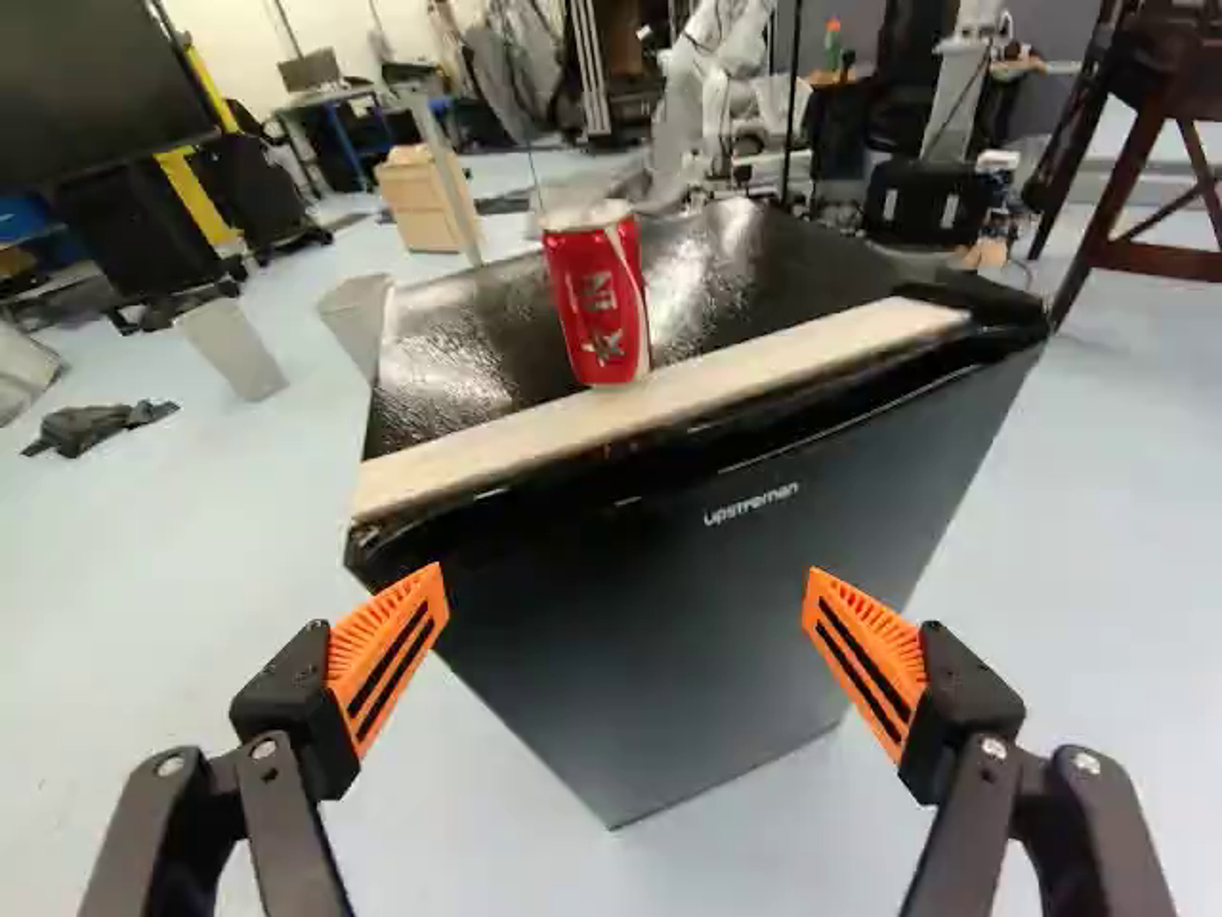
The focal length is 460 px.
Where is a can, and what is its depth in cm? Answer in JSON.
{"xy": [598, 297], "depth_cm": 26.9}
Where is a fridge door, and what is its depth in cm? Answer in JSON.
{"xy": [669, 574], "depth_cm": 33.4}
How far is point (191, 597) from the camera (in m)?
1.302
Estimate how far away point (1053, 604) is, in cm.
94.6
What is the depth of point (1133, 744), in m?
0.752
